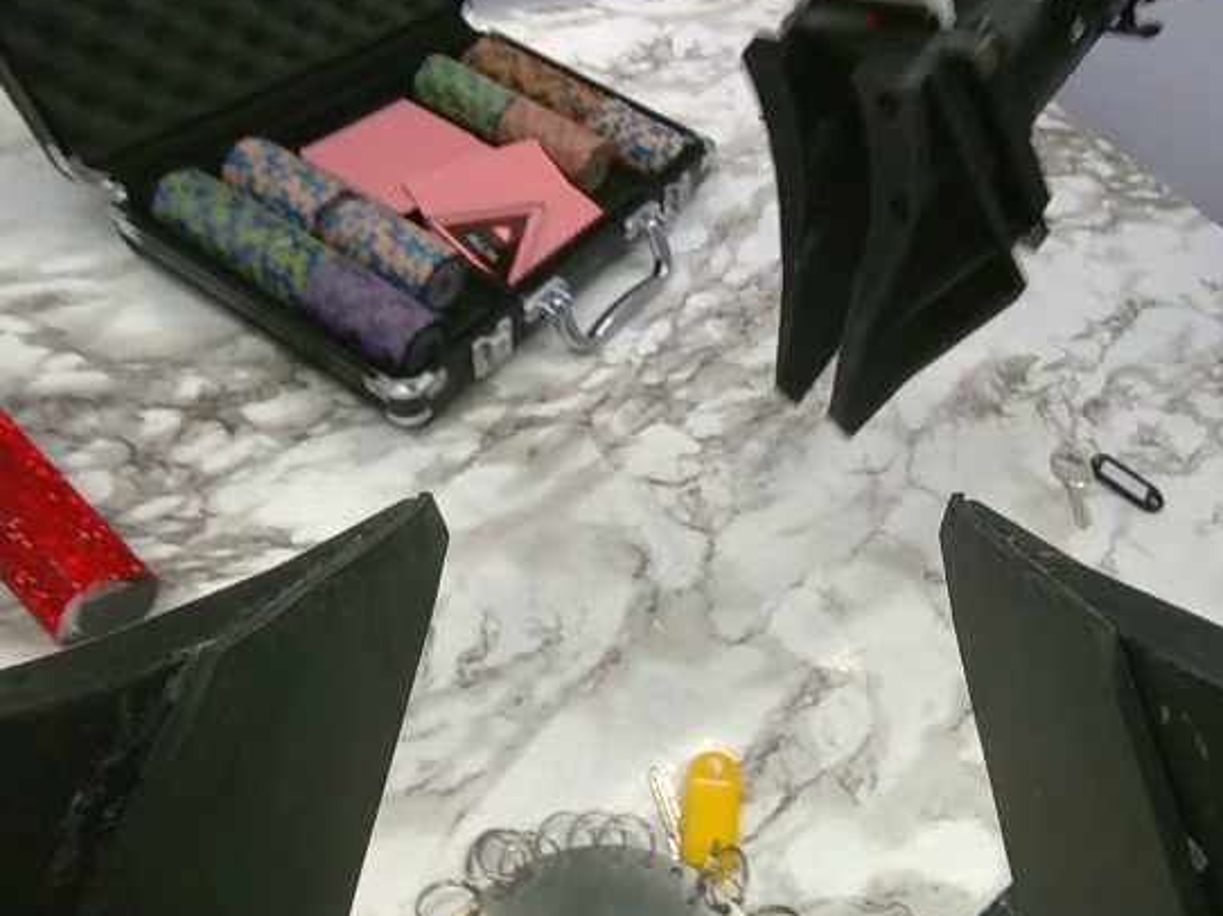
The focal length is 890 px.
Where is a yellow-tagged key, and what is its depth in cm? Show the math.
Location: (714, 777)
Edge pixels: (682, 808), (738, 811)
Size in pixels = √((738 − 682)² + (811 − 808)²) = 56 px
True size ≈ 2.3 cm
Depth = focal length × true size / size in pixels = 890 × 2.3 / 56 = 36.6 cm
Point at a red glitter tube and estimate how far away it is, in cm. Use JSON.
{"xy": [68, 567], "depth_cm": 33.2}
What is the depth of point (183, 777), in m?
0.079
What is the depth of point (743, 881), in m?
0.346
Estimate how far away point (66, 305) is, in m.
0.454
